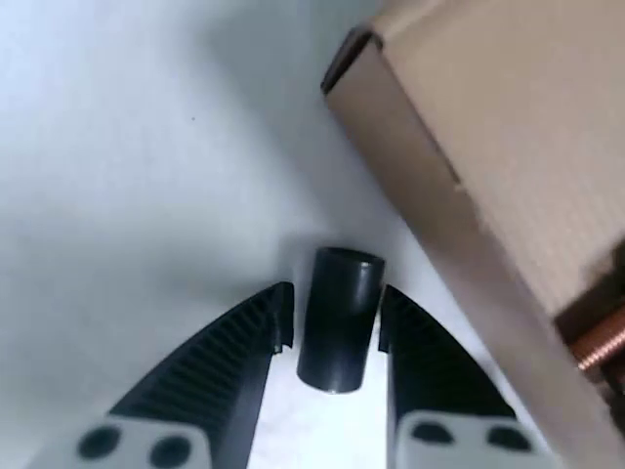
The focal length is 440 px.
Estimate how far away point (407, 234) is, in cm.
13.7
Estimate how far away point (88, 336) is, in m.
0.128
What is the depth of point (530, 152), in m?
0.118
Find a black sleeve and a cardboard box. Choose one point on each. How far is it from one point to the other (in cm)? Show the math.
Black sleeve: at (339, 317), depth ~ 12.7 cm
Cardboard box: at (508, 147), depth ~ 11.6 cm
Difference across the image ~ 6.4 cm
Depth difference = 12.7 - 11.6 = 1.1 cm
Straight-line distance = sqrt(difference across the image**2 + depth difference**2) = sqrt(6.4**2 + 1.1**2) = 6.5 cm
